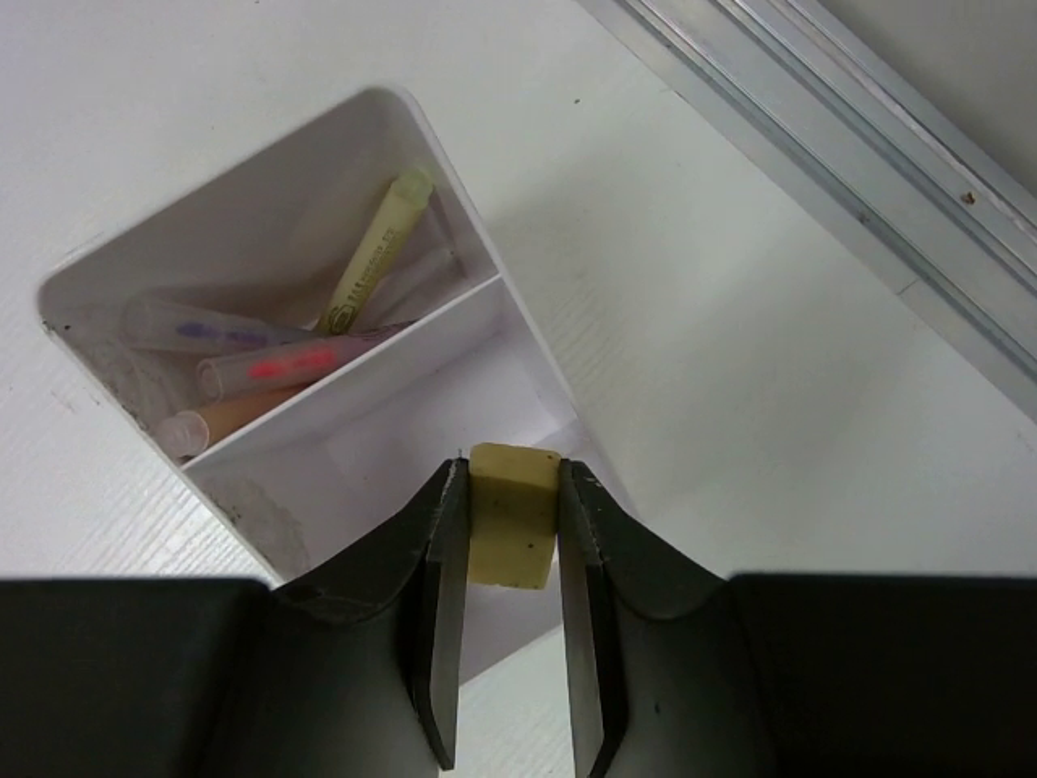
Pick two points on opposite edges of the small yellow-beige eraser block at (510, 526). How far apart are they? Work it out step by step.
Physical size ≈ 3.3 cm
Edge pixels: (508, 585), (515, 446)
Apparent size = sqrt((515 - 508)^2 + (585 - 446)^2) = 139 px
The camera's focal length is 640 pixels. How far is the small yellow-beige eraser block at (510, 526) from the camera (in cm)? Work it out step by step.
Depth = focal length * physical size / apparent size = 640 * 3.3 / 139 = 15.2 cm
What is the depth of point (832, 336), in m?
0.273
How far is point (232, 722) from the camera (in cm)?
3.7
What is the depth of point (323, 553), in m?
0.201
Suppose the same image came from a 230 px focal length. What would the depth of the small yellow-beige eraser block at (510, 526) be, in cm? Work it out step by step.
Depth = focal length * physical size / apparent size = 230 * 3.3 / 139 = 5.5 cm
